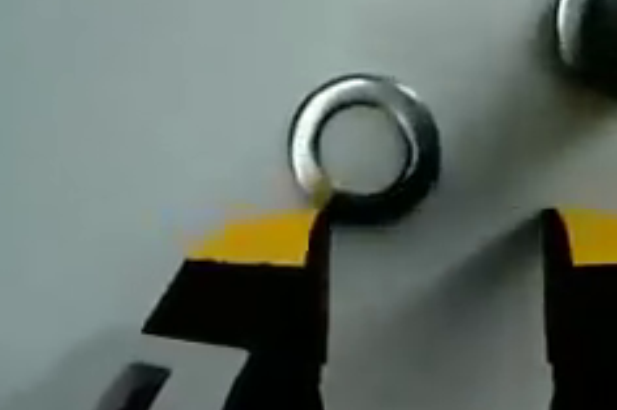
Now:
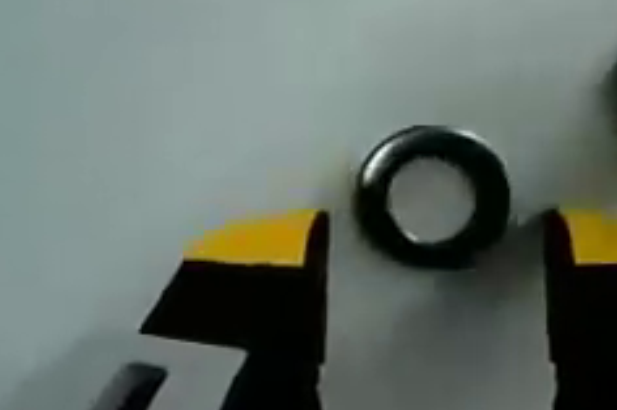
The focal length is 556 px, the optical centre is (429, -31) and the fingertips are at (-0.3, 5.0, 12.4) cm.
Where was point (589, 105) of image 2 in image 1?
[521, 56]
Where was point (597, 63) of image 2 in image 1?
[526, 7]
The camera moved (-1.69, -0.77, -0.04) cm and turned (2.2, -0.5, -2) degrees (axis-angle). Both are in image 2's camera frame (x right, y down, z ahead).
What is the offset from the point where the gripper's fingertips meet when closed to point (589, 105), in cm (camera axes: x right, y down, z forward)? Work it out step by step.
Match in image 1: (521, 56)
Lens distortion: too large to triangulate
Depth: about 12.9 cm
Right of the camera: about 3.9 cm
Down from the camera: about 3.3 cm
From the fingertips = (right, down, depth) - fingertips = (3.9, 3.3, 12.9) - (-0.3, 5.0, 12.4) = (4.2, -1.7, 0.5) cm
Would the fingertips close on that exact spot? maybe
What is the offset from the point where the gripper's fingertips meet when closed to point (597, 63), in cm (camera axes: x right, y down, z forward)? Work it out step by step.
Match in image 1: (526, 7)
Lens distortion: too large to triangulate
Depth: about 13.1 cm
Right of the camera: about 4.1 cm
Down from the camera: about 2.3 cm
From the fingertips = (right, down, depth) - fingertips = (4.1, 2.3, 13.1) - (-0.3, 5.0, 12.4) = (4.4, -2.7, 0.7) cm
Would the fingertips close on that exact spot? no
